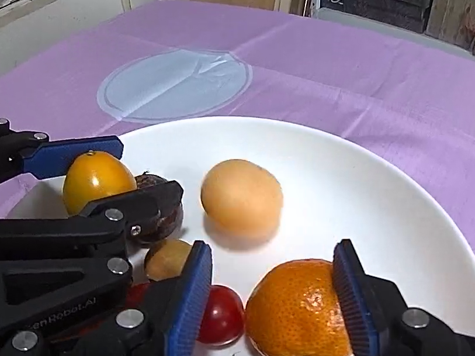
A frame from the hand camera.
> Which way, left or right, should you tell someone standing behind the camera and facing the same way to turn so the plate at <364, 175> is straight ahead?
Right.
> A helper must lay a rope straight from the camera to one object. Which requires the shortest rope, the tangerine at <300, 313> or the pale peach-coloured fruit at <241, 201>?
The tangerine.
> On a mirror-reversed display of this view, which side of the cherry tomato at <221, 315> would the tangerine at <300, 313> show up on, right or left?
Left.
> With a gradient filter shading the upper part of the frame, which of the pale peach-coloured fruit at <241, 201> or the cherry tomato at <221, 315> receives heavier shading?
The pale peach-coloured fruit.
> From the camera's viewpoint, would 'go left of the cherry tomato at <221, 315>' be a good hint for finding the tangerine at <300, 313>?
No.
